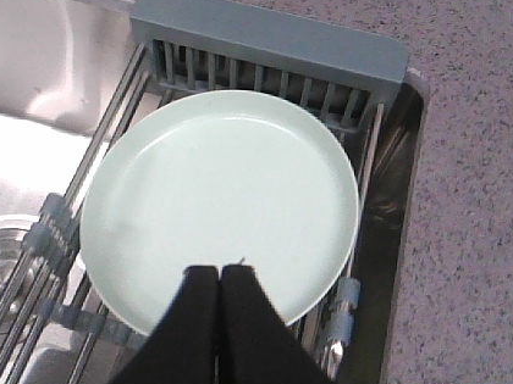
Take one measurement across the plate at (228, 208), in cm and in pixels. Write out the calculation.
Actual size ≈ 17.1 cm
Edges: (82, 219), (356, 200)
Apparent size = sqrt((356 - 82)^2 + (219 - 200)^2) = 275 px
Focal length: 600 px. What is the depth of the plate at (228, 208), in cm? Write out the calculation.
Depth = focal length * actual size / apparent size = 600 * 17.1 / 275 = 37.3 cm
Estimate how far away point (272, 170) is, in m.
0.399
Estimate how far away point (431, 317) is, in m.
0.320
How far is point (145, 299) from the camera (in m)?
0.359
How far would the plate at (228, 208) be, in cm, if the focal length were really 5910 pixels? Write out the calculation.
Depth = focal length * actual size / apparent size = 5910 * 17.1 / 275 = 367.5 cm
